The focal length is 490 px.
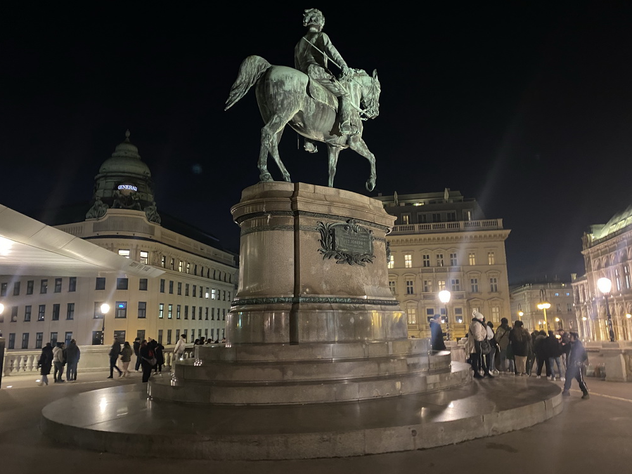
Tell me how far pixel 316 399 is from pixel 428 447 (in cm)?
220

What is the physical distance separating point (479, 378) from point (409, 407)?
5.06 meters

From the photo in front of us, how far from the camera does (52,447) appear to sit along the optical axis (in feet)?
21.3

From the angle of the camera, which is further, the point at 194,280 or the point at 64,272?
the point at 194,280

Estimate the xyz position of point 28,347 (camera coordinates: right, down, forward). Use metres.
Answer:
(-34.15, 13.09, 58.06)

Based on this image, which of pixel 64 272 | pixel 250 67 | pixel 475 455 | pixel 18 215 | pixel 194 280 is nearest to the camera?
pixel 475 455

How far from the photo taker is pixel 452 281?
213 feet

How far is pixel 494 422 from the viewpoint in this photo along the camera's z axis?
6731 mm

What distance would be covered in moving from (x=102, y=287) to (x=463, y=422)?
57.2 metres

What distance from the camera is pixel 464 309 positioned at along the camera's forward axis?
63642 millimetres

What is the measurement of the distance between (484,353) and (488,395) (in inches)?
171

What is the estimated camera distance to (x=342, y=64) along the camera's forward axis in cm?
1174

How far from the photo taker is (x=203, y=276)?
7592cm

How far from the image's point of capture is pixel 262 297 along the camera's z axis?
9729 millimetres

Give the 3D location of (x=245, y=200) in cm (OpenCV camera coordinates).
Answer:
(-153, -78, 1054)

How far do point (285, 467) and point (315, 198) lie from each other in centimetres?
605

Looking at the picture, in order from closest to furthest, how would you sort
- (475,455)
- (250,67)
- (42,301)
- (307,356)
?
1. (475,455)
2. (307,356)
3. (250,67)
4. (42,301)

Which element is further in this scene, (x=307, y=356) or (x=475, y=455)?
(x=307, y=356)

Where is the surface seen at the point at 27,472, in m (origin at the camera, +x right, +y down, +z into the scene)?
(-3.20, 2.61, 5.43)

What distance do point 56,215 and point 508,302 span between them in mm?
63409

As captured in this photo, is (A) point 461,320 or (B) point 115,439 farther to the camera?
(A) point 461,320

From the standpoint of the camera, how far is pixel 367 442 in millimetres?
5903

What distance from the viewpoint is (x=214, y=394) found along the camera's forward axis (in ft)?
25.8
